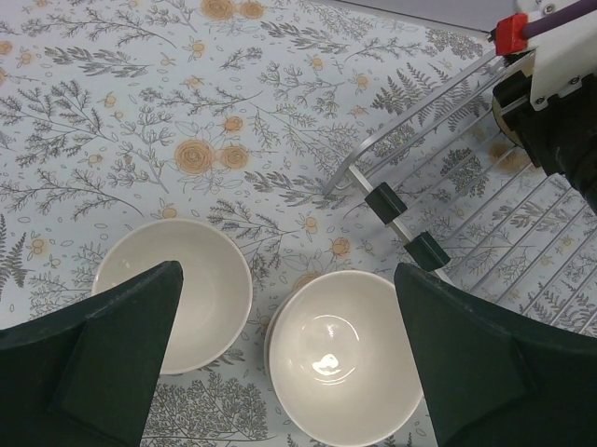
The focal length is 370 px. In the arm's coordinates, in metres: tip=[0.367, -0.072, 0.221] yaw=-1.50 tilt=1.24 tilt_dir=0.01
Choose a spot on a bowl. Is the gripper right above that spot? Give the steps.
Bowl: pixel (216, 297)
Spot straight below the gripper: (250, 320)
Offset right in the image ≈ -0.031 m
Offset up in the image ≈ 0.019 m
Image right, in the arm's axes = (cos(yaw), sin(yaw)) = (cos(-1.50), sin(-1.50)) = (0.071, -0.997)
Image up, in the arm's axes = (-sin(yaw), cos(yaw)) = (0.997, 0.071)
Move = offset right × image right + offset up × image up = -0.031 × (0.071, -0.997) + 0.019 × (0.997, 0.071) = (0.017, 0.032) m
Goal = tip + move = (0.367, -0.072) + (0.017, 0.032) = (0.384, -0.040) m
Distance to move = √(0.017² + 0.032²) = 0.036 m
Lined up (within 0.02 m)? 0.036 ≥ 0.02, so no
